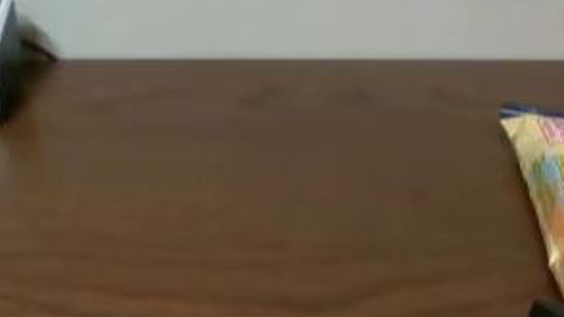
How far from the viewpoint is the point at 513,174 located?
458mm

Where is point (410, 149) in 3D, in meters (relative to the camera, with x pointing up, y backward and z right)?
(0.007, -0.480, 0.093)

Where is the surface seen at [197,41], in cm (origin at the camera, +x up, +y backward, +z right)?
(11.5, -59.9, -8.3)

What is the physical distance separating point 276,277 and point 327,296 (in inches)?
1.19

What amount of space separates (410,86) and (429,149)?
10.6 centimetres

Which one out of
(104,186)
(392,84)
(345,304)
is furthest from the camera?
(392,84)

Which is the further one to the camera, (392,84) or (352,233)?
(392,84)

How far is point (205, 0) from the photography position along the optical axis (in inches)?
22.78

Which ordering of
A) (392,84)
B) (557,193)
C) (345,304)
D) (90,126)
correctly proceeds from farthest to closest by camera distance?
(392,84), (90,126), (557,193), (345,304)

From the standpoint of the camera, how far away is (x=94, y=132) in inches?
19.03

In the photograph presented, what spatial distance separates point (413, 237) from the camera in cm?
39.2

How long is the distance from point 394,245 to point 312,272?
0.057 meters

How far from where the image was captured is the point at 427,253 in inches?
14.98

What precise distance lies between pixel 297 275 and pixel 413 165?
5.84 inches

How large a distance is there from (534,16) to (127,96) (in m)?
0.377

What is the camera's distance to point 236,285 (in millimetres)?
348

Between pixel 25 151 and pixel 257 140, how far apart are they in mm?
178

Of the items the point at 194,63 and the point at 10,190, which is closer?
the point at 10,190

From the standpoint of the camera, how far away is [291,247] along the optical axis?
0.378 meters

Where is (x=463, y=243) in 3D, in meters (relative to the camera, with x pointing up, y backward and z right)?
(-0.051, -0.391, 0.106)

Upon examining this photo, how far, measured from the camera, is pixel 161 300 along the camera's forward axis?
333 mm

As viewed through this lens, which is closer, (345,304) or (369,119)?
(345,304)

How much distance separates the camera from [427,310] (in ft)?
1.119
